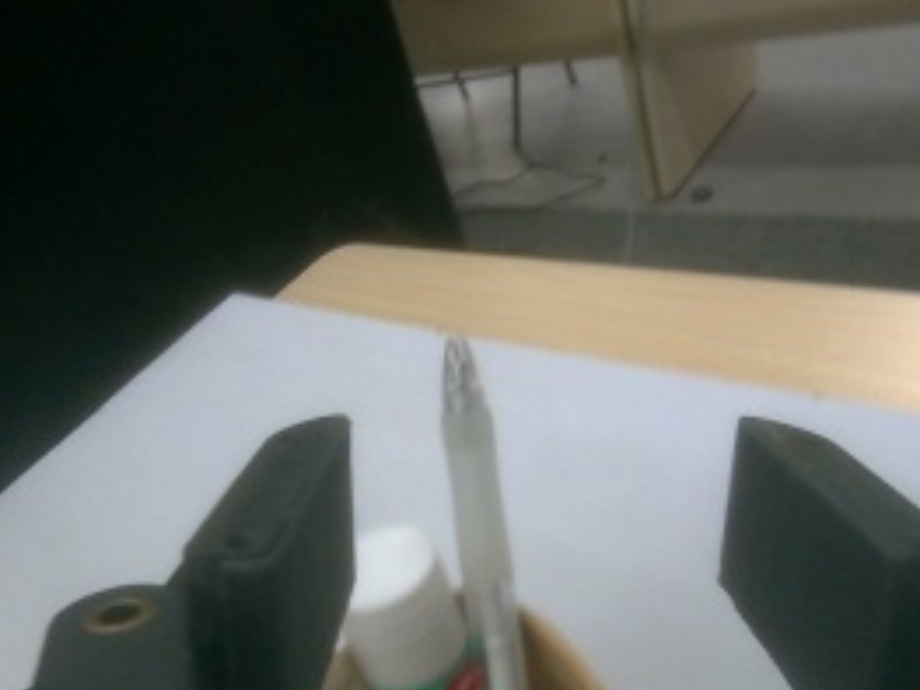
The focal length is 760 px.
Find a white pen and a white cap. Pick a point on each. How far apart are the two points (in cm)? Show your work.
White pen: pixel (491, 604), depth: about 16.9 cm
White cap: pixel (404, 625), depth: about 15.6 cm
Gap across the image: about 1.8 cm
Depth gap = 16.9 - 15.6 = 1.3 cm
Total distance = sqrt(gap across the image^2 + depth gap^2) = sqrt(1.8^2 + 1.3^2) = 2.2 cm
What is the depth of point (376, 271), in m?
0.54
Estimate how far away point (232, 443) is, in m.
0.41
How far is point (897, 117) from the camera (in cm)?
174.5
